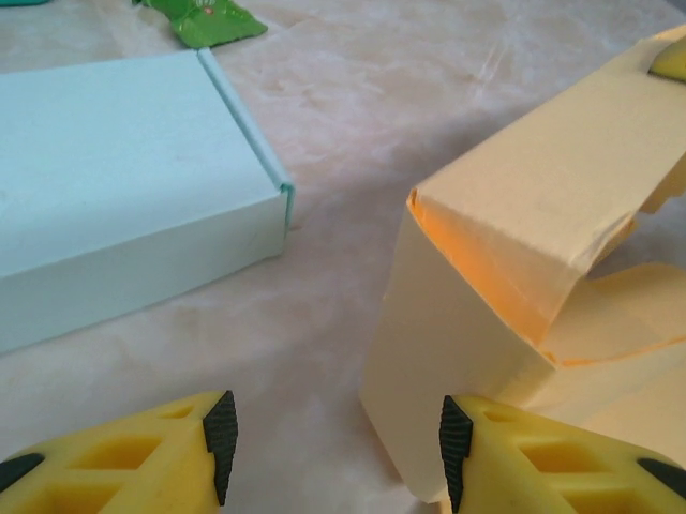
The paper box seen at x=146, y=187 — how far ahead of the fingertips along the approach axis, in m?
0.082 meters

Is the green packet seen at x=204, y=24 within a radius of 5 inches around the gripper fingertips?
no

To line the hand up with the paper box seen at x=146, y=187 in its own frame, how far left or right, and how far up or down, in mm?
72 millimeters to the left, then 28 millimeters up

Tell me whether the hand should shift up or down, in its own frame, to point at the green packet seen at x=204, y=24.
up

